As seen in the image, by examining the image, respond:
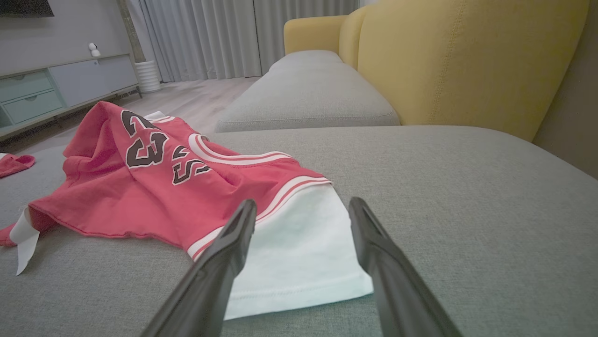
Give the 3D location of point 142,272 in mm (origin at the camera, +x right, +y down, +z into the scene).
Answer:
(-133, 72, 192)

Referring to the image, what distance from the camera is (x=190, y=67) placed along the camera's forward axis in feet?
11.80

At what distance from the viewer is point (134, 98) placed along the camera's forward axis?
112.06 inches

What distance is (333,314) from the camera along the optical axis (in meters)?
0.16

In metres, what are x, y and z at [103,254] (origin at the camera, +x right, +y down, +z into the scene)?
(-0.181, 0.062, 0.208)

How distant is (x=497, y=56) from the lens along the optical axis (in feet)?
1.55

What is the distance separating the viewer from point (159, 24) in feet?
10.66

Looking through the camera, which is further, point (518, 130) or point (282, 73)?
point (282, 73)

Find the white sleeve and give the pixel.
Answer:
(299,252)

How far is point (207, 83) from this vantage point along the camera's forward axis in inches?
132.81

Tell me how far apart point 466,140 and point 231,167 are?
375 mm

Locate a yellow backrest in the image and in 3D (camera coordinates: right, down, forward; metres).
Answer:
[467,60], at (0.365, -0.275, 0.487)

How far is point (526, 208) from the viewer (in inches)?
9.01

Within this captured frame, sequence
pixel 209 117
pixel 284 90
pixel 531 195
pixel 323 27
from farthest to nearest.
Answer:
pixel 323 27 → pixel 209 117 → pixel 284 90 → pixel 531 195

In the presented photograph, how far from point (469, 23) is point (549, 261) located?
0.50m

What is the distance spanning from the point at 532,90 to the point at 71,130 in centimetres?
285.3

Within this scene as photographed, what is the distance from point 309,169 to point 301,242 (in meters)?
0.12

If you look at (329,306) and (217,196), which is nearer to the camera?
(329,306)

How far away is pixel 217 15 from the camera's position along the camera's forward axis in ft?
10.45
